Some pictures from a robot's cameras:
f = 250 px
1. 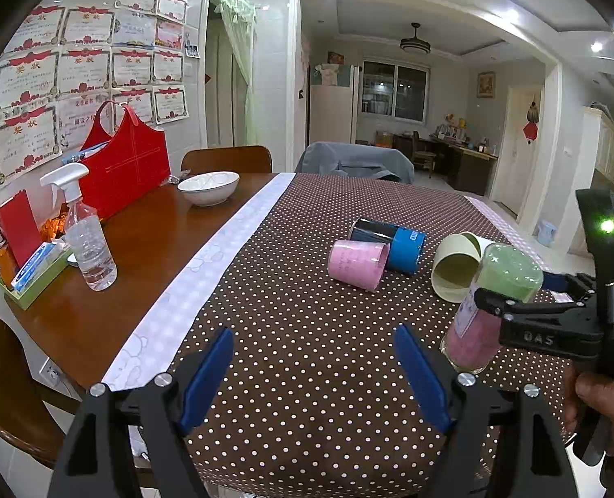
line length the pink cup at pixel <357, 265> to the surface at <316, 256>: 10.0 cm
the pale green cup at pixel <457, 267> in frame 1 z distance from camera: 32.1 cm
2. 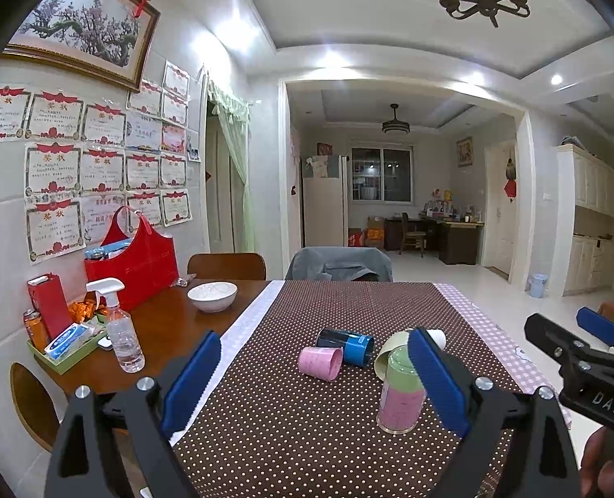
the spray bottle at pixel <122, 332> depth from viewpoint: 41.3 cm
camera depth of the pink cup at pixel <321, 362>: 42.1 cm
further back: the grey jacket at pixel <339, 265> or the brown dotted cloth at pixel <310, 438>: the grey jacket
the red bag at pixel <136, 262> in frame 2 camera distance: 78.2 cm
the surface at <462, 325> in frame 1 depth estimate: 20.9 cm
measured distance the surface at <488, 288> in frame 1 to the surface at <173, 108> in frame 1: 149.1 cm
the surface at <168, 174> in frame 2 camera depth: 127.0 cm
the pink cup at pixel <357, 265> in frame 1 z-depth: 31.0 cm
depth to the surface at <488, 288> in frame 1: 17.4 cm
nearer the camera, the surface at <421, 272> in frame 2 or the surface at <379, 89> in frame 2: the surface at <379, 89> in frame 2
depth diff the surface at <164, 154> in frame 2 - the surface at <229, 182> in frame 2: -134.3 cm
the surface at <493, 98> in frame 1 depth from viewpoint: 279.8 cm
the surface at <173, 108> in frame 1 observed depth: 106.4 cm
